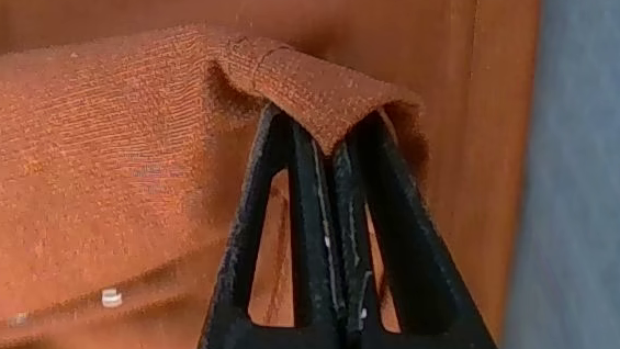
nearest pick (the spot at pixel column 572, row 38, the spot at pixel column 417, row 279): the spot at pixel column 417, row 279
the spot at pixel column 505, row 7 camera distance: 6 in
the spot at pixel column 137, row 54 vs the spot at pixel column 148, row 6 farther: the spot at pixel column 148, row 6
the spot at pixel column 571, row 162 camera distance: 7 in
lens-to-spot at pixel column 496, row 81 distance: 6 in
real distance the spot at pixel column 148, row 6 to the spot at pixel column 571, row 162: 4 in
